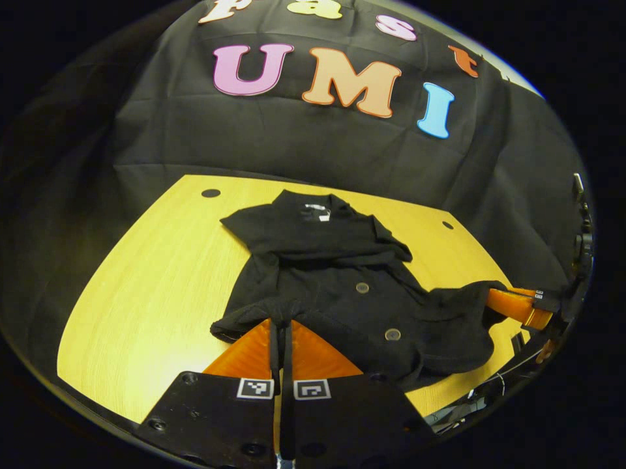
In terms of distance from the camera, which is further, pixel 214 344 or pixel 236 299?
pixel 236 299

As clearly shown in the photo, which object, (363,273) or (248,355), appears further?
(363,273)

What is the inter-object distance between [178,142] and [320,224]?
699 mm

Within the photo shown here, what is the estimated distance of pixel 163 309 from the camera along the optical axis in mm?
193

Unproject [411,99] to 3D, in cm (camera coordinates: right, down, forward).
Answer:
(40.2, -58.0, 55.9)

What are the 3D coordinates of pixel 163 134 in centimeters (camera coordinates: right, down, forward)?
(-57.8, -46.7, 57.1)

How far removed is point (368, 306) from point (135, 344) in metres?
0.310

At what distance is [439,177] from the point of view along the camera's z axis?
72.8 centimetres

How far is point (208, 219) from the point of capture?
374 millimetres

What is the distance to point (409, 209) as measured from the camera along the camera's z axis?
640 mm

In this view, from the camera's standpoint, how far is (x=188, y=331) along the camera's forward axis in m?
0.183

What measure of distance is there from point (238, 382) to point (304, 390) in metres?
0.028

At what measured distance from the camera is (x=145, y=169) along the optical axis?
602 millimetres

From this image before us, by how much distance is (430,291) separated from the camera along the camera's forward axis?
31.7 cm

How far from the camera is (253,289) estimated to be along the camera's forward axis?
0.250 meters

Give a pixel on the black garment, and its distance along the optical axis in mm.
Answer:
[337,274], 310 mm

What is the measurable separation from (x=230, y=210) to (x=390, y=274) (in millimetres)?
349
